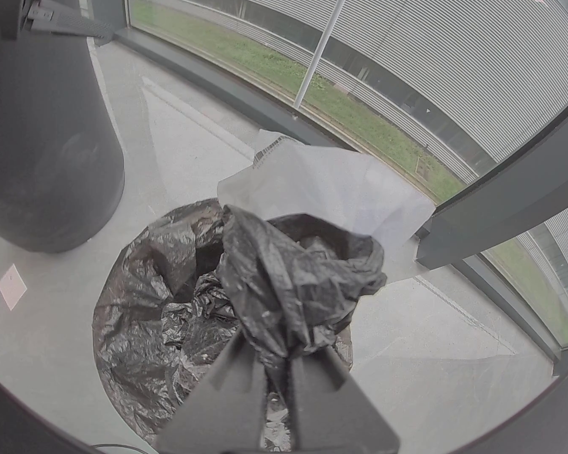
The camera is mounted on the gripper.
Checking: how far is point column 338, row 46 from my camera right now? 0.402 metres
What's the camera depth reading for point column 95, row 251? 0.351 metres
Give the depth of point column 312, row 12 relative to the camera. 0.359 metres
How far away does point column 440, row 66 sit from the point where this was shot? 0.329 metres
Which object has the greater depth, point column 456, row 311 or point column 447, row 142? Point column 456, row 311
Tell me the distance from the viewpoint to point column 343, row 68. 0.440 metres
